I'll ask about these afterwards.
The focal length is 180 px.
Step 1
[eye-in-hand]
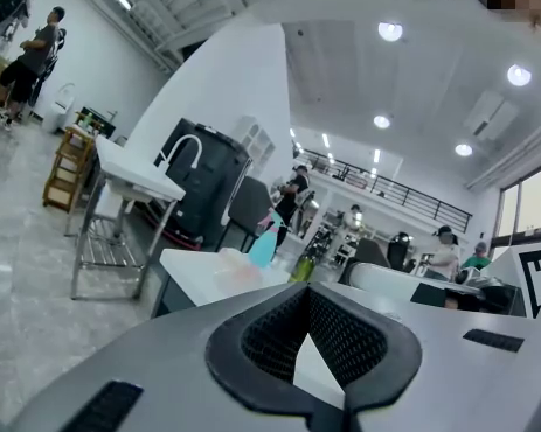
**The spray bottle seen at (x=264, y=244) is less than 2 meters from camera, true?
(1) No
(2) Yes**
2

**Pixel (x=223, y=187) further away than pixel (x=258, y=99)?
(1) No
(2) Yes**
1

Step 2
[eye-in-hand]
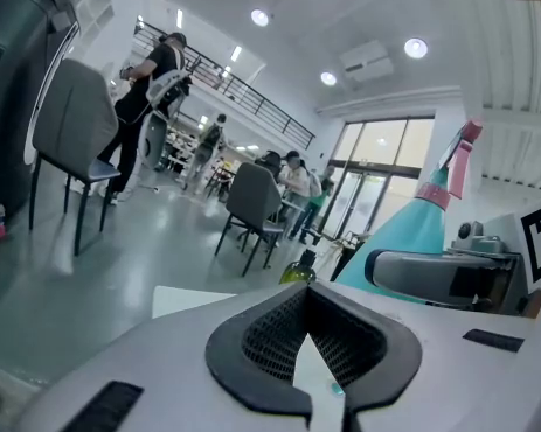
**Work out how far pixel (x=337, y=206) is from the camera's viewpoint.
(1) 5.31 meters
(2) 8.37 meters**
1

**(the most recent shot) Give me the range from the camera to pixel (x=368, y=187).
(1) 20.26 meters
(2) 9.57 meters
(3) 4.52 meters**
3

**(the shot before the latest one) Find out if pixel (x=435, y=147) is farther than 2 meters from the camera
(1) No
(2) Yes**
2

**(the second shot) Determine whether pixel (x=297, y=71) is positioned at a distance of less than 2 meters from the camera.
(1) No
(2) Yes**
1

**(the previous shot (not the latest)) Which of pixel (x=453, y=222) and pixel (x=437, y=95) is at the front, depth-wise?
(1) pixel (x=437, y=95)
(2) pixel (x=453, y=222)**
1

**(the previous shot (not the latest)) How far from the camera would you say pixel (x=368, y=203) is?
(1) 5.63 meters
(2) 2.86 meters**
1

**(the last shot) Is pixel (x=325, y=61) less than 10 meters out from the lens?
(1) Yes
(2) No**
1

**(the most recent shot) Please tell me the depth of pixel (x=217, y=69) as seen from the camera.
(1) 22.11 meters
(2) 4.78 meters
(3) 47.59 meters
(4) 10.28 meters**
2

